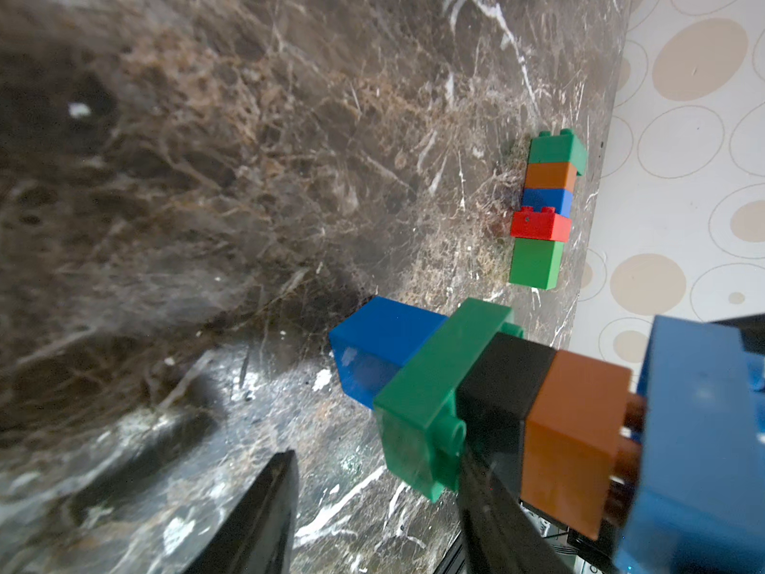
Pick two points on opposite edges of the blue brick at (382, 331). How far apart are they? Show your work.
Real span: about 4.2 cm
Edges: (341, 382), (405, 304)
Span in the image = sqrt((405 - 341)^2 + (382 - 304)^2) = 101 px
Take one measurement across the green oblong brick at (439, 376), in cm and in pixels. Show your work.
Real span: about 6.6 cm
Edges: (402, 479), (468, 298)
Span in the image = sqrt((468 - 402)^2 + (479 - 298)^2) = 193 px
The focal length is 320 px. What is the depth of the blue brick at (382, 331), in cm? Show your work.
Depth = focal length * real span / span in the image = 320 * 4.2 / 101 = 13.3 cm
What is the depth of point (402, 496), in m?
0.209
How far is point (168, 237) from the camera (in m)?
0.083
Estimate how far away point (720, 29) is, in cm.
49.1
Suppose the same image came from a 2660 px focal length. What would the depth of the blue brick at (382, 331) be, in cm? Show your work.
Depth = focal length * real span / span in the image = 2660 * 4.2 / 101 = 110.6 cm
